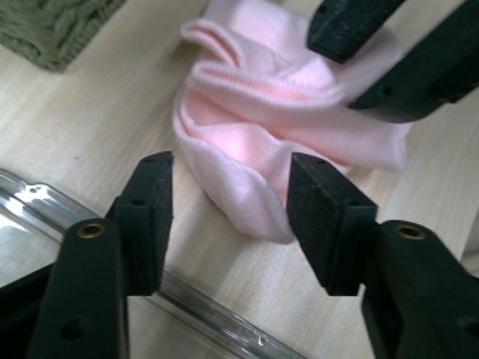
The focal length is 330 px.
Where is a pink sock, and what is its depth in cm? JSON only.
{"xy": [265, 94], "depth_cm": 10.3}
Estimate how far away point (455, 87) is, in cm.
8.6
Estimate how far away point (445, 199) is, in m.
0.149
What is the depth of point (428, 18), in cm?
17.3
